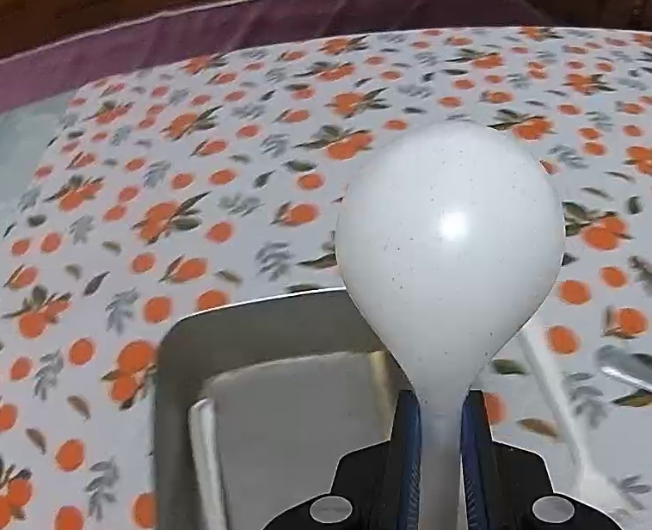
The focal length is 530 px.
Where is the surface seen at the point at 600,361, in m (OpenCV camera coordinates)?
(0.160, 0.058, 0.277)

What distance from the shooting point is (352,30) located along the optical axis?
0.920 metres

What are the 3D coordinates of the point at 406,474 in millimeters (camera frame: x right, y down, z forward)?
(13, 38, 90)

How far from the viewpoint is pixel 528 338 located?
0.296m

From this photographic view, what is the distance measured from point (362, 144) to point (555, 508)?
0.400 metres

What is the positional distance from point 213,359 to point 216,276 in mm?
84

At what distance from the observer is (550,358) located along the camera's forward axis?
0.285m

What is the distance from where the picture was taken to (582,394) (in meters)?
0.266

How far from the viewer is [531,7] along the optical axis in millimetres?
932

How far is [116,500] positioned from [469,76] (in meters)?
0.496

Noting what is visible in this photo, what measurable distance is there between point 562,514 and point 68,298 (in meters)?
0.376

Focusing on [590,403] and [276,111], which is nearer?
[590,403]

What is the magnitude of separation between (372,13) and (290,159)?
2.180 feet

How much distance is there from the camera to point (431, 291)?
0.355ft

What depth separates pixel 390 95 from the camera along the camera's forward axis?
500mm

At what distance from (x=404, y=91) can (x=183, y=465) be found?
0.401 meters

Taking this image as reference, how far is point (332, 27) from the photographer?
936mm

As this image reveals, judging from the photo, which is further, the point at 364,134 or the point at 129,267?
the point at 364,134

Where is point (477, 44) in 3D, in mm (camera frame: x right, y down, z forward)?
(171, -266, 574)

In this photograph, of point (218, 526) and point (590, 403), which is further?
point (590, 403)

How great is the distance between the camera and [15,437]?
291mm

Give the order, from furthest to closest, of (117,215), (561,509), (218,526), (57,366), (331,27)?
(331,27), (117,215), (57,366), (218,526), (561,509)

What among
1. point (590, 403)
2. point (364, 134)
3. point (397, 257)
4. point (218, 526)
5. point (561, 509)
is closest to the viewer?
point (561, 509)
